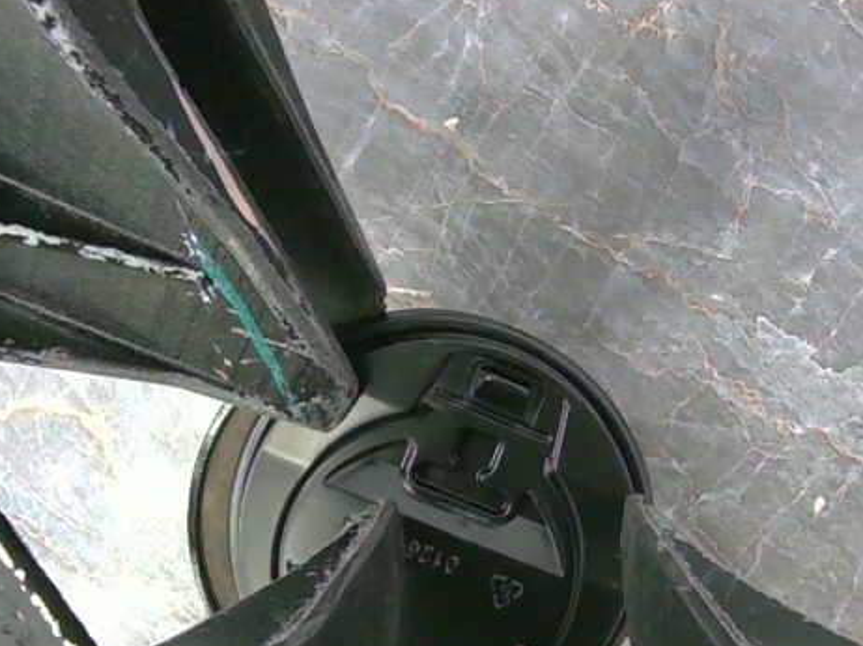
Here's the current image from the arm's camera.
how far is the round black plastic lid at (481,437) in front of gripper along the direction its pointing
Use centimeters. 1.6
